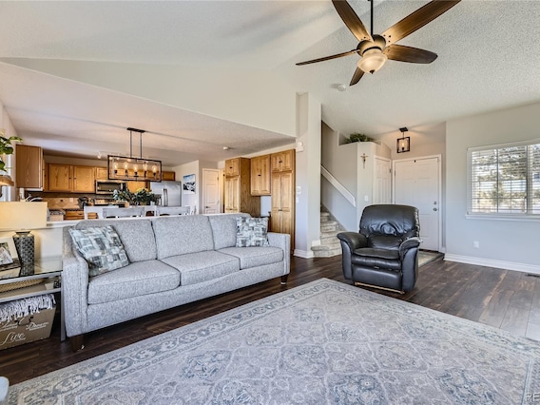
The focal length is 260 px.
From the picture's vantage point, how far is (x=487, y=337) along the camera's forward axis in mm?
2054

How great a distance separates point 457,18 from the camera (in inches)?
114

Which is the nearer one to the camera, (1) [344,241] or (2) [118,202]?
(1) [344,241]

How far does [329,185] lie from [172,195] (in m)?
5.60

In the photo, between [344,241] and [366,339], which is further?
[344,241]

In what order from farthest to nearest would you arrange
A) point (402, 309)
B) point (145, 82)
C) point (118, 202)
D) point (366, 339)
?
point (118, 202), point (145, 82), point (402, 309), point (366, 339)

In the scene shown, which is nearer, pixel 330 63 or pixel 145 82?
pixel 145 82

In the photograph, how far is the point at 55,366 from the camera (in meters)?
1.86

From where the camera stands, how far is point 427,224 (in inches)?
225

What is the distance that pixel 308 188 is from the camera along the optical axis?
500 centimetres

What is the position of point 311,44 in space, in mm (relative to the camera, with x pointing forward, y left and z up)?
(3631, -596, 2246)

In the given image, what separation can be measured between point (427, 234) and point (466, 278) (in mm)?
2222

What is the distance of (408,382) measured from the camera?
5.19 feet

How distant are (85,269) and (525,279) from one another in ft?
17.4

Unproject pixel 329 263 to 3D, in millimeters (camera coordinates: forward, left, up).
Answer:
(4491, -1057, -1081)

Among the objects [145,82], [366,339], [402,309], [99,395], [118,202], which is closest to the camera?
[99,395]

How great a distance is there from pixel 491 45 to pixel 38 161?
20.3 ft

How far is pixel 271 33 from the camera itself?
3.13 meters

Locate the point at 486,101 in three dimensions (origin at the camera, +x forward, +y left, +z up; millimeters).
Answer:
(3974, -3486, 1628)

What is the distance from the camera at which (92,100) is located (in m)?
3.29

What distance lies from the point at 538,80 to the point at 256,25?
3885 millimetres

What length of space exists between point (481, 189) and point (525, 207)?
2.11ft

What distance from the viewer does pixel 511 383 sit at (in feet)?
5.03
